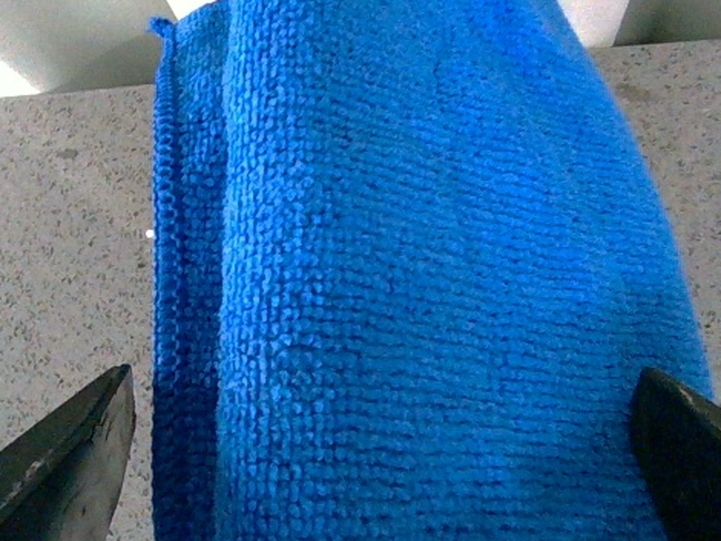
The surface at [626, 19] is less than 13 centimetres from camera, true? (Y/N)
Answer: N
i need the depth for the surface at [23, 224]
Roughly is fine.
Answer: Looks like 31 centimetres.
Depth of the surface at [460, 489] from the viewer? Roughly is fine.
Answer: About 8 centimetres from the camera.
